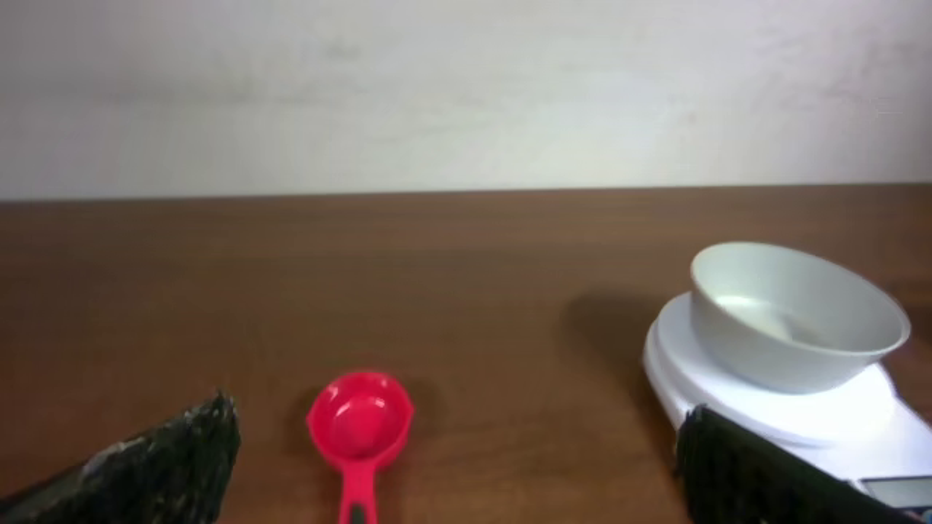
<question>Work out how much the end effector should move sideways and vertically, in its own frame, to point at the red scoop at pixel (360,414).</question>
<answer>6.6 cm left / 14.2 cm down</answer>
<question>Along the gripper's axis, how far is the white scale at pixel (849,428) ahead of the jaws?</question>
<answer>13.2 cm</answer>
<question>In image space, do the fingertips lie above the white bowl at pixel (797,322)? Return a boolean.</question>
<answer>false</answer>
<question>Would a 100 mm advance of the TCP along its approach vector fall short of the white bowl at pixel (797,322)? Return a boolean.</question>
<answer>true</answer>
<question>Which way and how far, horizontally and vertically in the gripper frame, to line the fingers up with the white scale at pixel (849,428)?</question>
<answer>22.4 cm right / 13.4 cm down</answer>
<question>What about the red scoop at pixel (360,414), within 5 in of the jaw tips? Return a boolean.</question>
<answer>false</answer>
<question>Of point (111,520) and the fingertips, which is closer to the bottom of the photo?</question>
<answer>point (111,520)</answer>
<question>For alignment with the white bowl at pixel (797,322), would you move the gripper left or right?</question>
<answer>right</answer>
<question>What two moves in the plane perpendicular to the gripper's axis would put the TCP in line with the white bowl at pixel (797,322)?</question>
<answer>24.1 cm right / 11.7 cm down</answer>
